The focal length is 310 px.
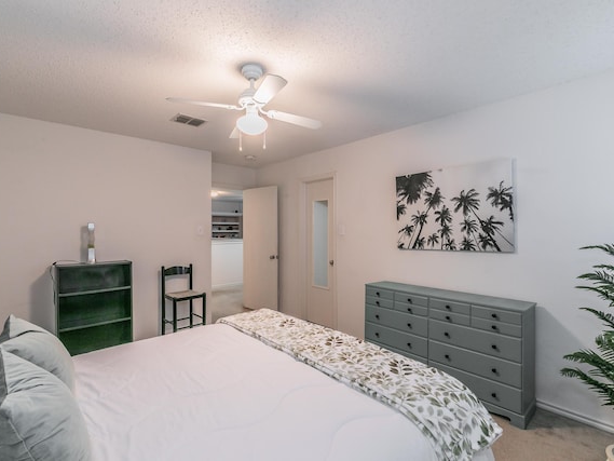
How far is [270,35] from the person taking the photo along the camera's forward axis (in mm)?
1648

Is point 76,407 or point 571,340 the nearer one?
point 76,407

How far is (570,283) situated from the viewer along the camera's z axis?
2.28 m

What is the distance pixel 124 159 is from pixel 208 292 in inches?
73.8

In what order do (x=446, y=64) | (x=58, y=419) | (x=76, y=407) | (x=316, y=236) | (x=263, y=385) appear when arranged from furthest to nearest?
(x=316, y=236), (x=446, y=64), (x=263, y=385), (x=76, y=407), (x=58, y=419)

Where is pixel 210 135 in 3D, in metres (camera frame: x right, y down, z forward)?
(-1.06, -1.04, 3.33)

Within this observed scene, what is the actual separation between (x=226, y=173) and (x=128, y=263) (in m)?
2.12

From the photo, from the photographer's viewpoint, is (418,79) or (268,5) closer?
(268,5)

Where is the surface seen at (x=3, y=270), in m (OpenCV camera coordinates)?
(-2.72, 0.36, 2.65)

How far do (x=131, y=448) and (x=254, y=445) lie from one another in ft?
1.37

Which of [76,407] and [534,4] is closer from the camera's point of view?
[76,407]

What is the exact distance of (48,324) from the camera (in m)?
2.86

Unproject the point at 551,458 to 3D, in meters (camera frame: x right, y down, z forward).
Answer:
(1.46, 1.36, 1.90)

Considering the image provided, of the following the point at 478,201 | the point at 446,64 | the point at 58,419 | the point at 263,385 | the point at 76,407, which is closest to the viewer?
the point at 58,419

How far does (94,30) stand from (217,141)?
198 centimetres

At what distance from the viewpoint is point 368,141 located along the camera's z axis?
3538 millimetres

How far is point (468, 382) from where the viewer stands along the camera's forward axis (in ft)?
7.92

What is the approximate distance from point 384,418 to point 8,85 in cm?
319

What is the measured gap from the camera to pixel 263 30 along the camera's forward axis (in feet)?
5.29

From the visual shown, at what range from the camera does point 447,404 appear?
51.2 inches

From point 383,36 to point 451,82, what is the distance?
835mm

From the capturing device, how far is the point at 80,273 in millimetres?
2952

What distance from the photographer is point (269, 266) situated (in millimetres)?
4733
